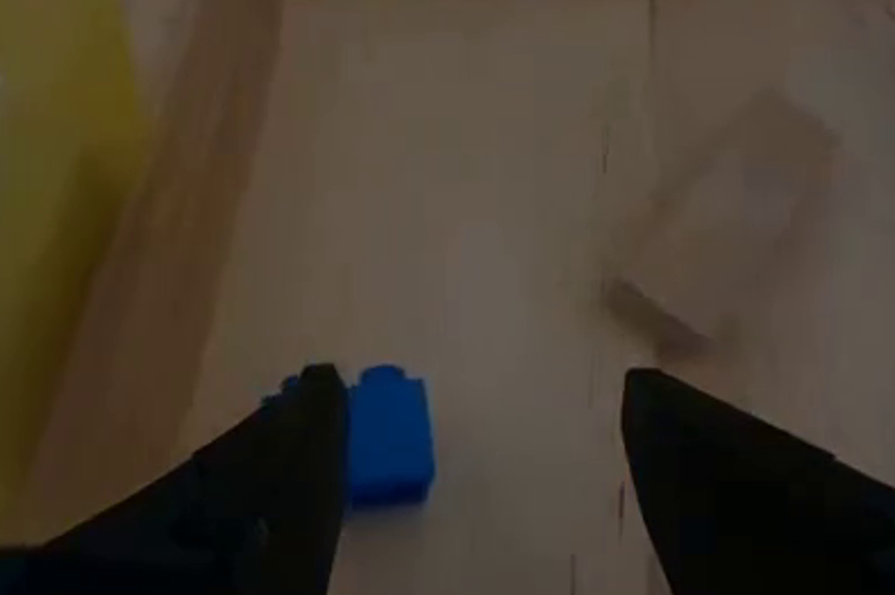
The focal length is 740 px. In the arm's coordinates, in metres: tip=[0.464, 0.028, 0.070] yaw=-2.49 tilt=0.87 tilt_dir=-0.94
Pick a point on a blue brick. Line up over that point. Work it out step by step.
Blue brick: at (385, 432)
Going straight down, the gripper lands at: (467, 504)
Offset right in the picture ≈ -0.017 m
Offset up in the picture ≈ 0.006 m
Picture right, in the arm's axes = (cos(yaw), sin(yaw)) = (cos(-2.49), sin(-2.49)) = (-0.795, -0.606)
Picture up, in the arm's axes = (-sin(yaw), cos(yaw)) = (0.606, -0.795)
Move = offset right * picture right + offset up * picture up = -0.017 * (-0.795, -0.606) + 0.006 * (0.606, -0.795) = (0.017, 0.006) m
Target = tip + move = (0.464, 0.028) + (0.017, 0.006) = (0.481, 0.034) m
Length of the move = sqrt(0.017^2 + 0.006^2) = 0.018 m
Lined up before moving (within 0.02 m)? 0.018 < 0.02, so yes
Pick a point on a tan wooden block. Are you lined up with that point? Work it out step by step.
Tan wooden block: at (721, 214)
Going straight down, the gripper lands at: (467, 504)
Offset right in the picture ≈ 0.065 m
Offset up in the picture ≈ 0.069 m
Picture right, in the arm's axes = (cos(yaw), sin(yaw)) = (cos(-2.49), sin(-2.49)) = (-0.795, -0.606)
Picture up, in the arm's axes = (-sin(yaw), cos(yaw)) = (0.606, -0.795)
Move = offset right * picture right + offset up * picture up = 0.065 * (-0.795, -0.606) + 0.069 * (0.606, -0.795) = (-0.010, -0.094) m
Target = tip + move = (0.464, 0.028) + (-0.010, -0.094) = (0.454, -0.066) m
Length of the move = sqrt((-0.010)^2 + (-0.094)^2) = 0.095 m
Lined up (within 0.02 m)? 0.095 >= 0.02, so no
